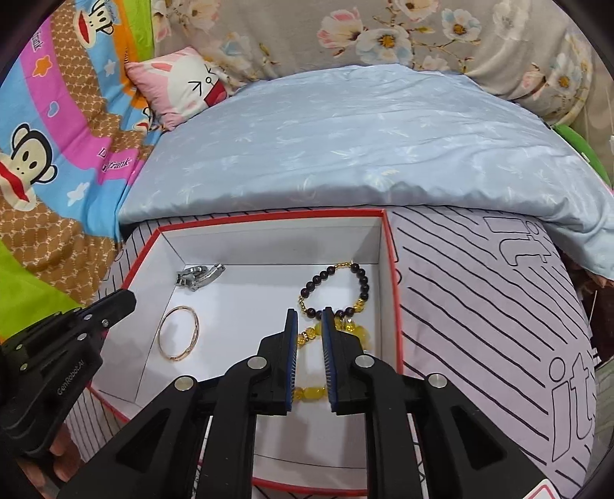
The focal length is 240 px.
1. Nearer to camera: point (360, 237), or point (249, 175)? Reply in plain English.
Point (360, 237) sits closer.
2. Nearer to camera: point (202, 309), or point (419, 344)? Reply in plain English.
Point (419, 344) sits closer.
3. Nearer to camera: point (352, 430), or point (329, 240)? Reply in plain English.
Point (352, 430) sits closer.
